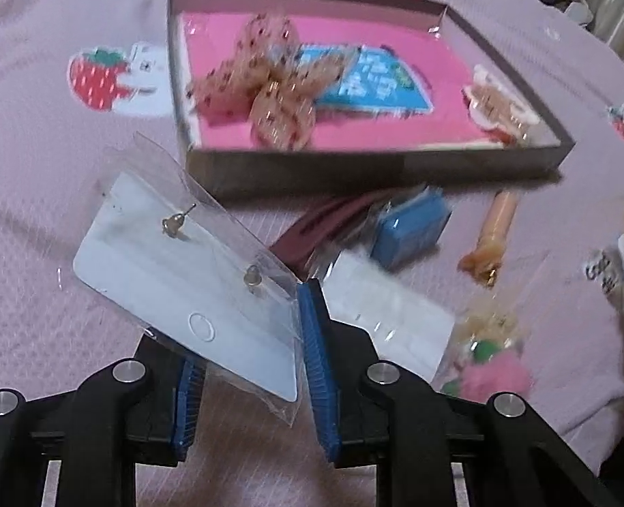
Of the point at (x=348, y=206) and the point at (x=147, y=257), the one in front from the camera's view is the point at (x=147, y=257).
Of the point at (x=252, y=143) and the point at (x=434, y=336), the one in front from the camera's view is the point at (x=434, y=336).
Of the point at (x=20, y=200) and the point at (x=447, y=236), the one in front from the camera's view is the point at (x=20, y=200).
The depth of the point at (x=335, y=80) is 25.5 cm.
Measured in 3D, the distance from the point at (x=335, y=80) to the point at (x=348, y=206) is 9.7 cm.
The point at (x=447, y=236) lies at a distance from the point at (x=20, y=200) of about 24.8 cm.
